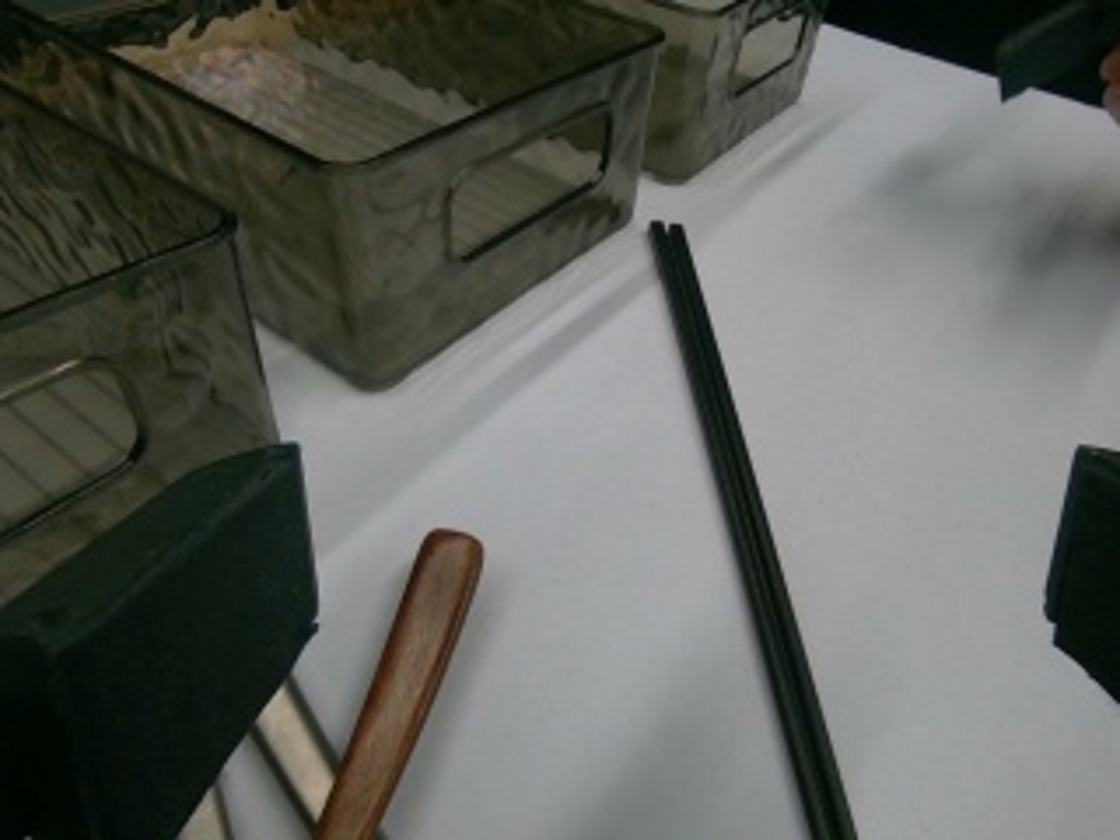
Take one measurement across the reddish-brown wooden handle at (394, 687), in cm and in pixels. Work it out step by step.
Physical size ≈ 1.4 cm
Edges: (372, 679), (431, 700)
Size in the image = sqrt((431 - 372)^2 + (700 - 679)^2) = 63 px
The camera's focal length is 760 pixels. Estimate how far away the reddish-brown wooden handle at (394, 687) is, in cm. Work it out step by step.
Distance = focal length * physical size / size in the image = 760 * 1.4 / 63 = 16.9 cm
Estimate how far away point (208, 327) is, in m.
0.169
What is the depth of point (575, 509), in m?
0.214
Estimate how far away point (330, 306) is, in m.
0.218
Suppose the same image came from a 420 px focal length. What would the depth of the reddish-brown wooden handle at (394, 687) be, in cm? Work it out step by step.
Distance = focal length * physical size / size in the image = 420 * 1.4 / 63 = 9.3 cm
